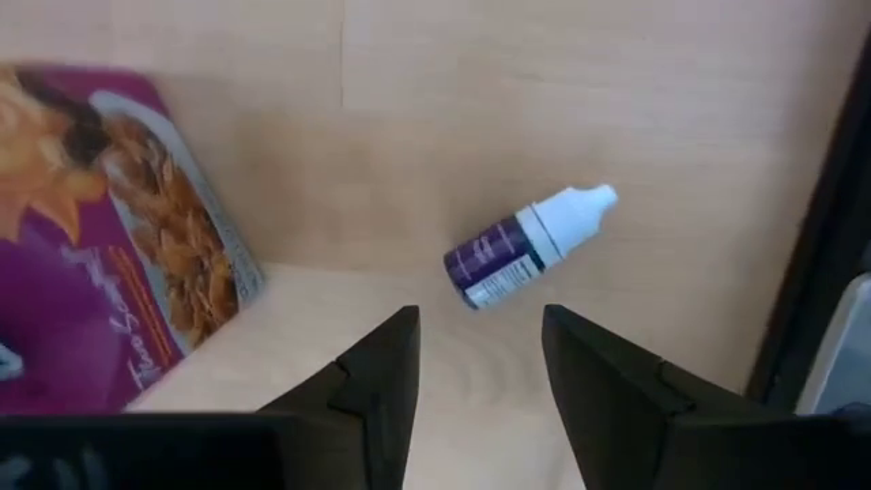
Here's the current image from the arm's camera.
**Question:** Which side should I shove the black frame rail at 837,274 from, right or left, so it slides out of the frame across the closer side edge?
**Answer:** left

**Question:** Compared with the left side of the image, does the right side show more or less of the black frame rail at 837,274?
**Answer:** more

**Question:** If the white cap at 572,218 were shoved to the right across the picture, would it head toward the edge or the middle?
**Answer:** the edge

